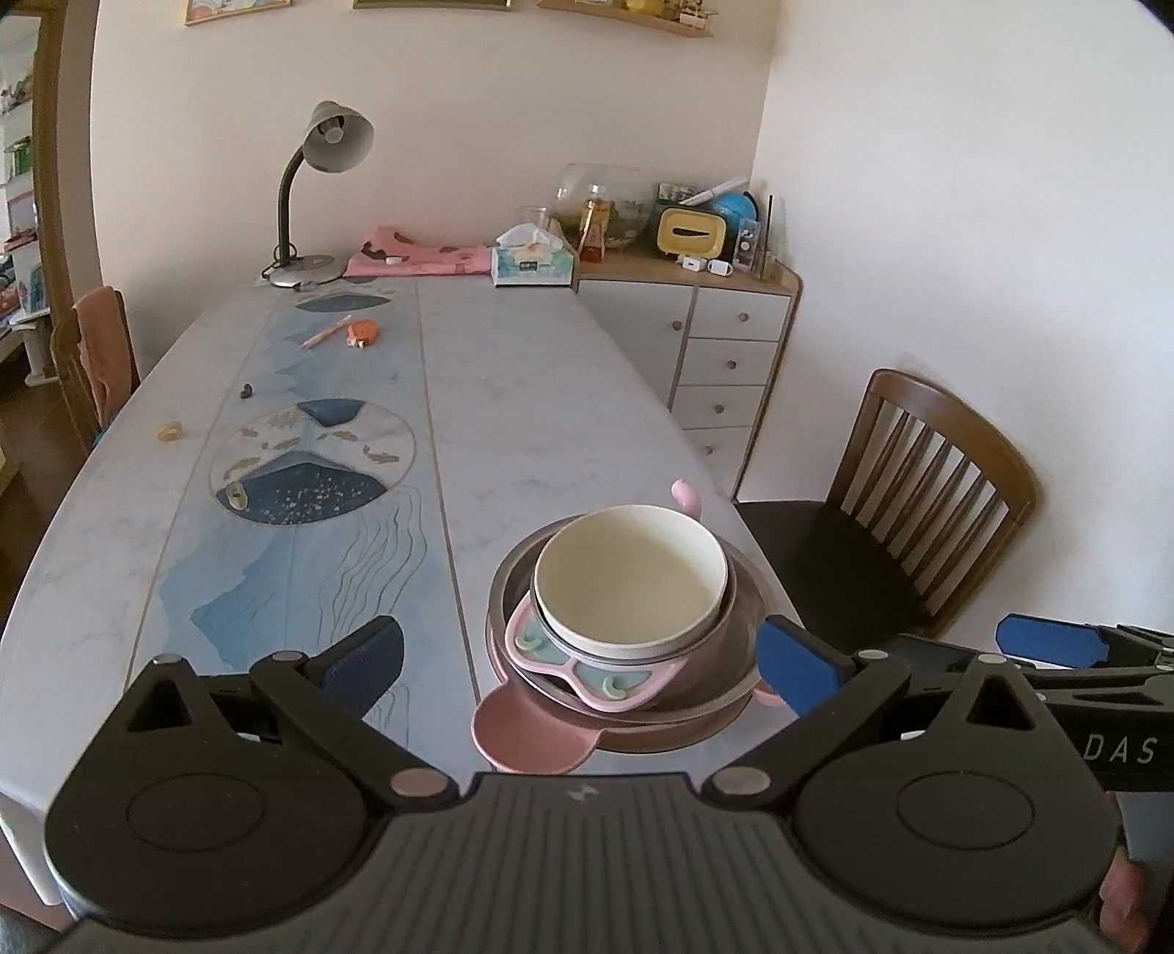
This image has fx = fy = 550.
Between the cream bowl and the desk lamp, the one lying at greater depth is the desk lamp.
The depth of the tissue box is 41.3 inches.
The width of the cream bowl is 4.3 inches.
